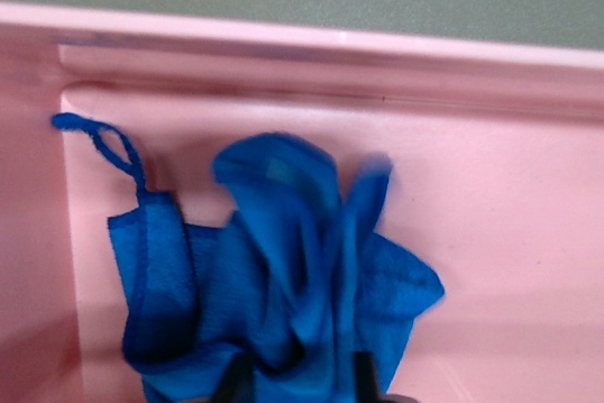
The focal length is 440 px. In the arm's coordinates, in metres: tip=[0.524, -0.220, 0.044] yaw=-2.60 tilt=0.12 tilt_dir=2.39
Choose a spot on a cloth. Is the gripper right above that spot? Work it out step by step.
Cloth: pixel (296, 285)
Going straight down, the gripper lands at: (302, 358)
Error right in the image: about -0.002 m
Error up in the image: about 0.028 m
Image right, in the arm's axes = (cos(yaw), sin(yaw)) = (cos(-2.60), sin(-2.60)) = (-0.857, -0.516)
Image up, in the arm's axes = (-sin(yaw), cos(yaw)) = (0.516, -0.857)
Move = error right * image right + error up * image up = -0.002 * (-0.857, -0.516) + 0.028 * (0.516, -0.857) = (0.016, -0.023) m
Target = tip + move = (0.524, -0.220) + (0.016, -0.023) = (0.540, -0.243) m
Distance to move = sqrt(0.016^2 + (-0.023)^2) = 0.028 m
Lined up (within 0.02 m)? 0.028 >= 0.02, so no
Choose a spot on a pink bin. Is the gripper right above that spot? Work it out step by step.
Pink bin: pixel (538, 188)
Going straight down, the gripper lands at: (302, 358)
Error right in the image: about 0.108 m
Error up in the image: about 0.062 m
Image right, in the arm's axes = (cos(yaw), sin(yaw)) = (cos(-2.60), sin(-2.60)) = (-0.857, -0.516)
Image up, in the arm's axes = (-sin(yaw), cos(yaw)) = (0.516, -0.857)
Move = error right * image right + error up * image up = 0.108 * (-0.857, -0.516) + 0.062 * (0.516, -0.857) = (-0.061, -0.109) m
Target = tip + move = (0.524, -0.220) + (-0.061, -0.109) = (0.463, -0.329) m
Distance to move = sqrt((-0.061)^2 + (-0.109)^2) = 0.125 m
Lined up (within 0.02 m)? 0.125 >= 0.02, so no
